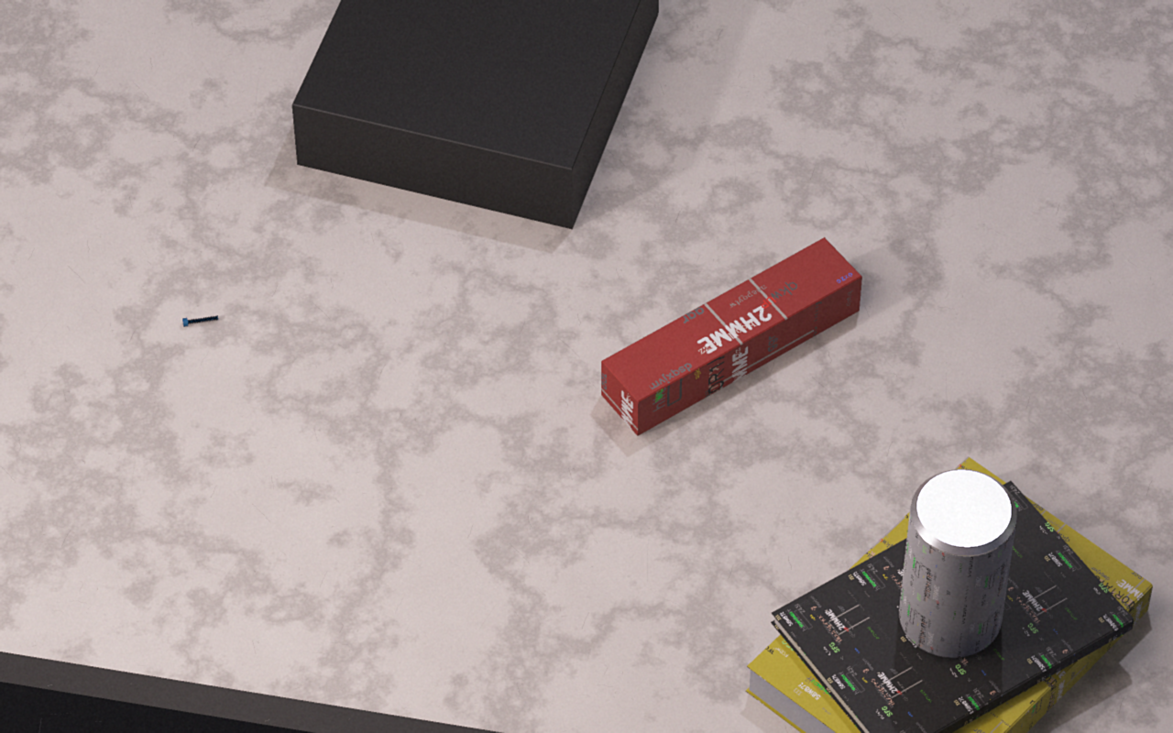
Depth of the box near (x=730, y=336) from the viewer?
approx. 2.71 m
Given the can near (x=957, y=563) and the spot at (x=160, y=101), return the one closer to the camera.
the can near (x=957, y=563)
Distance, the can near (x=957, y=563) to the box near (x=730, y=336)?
approx. 0.32 m
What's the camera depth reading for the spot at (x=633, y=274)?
approx. 2.79 m
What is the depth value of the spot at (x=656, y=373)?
approx. 2.69 m
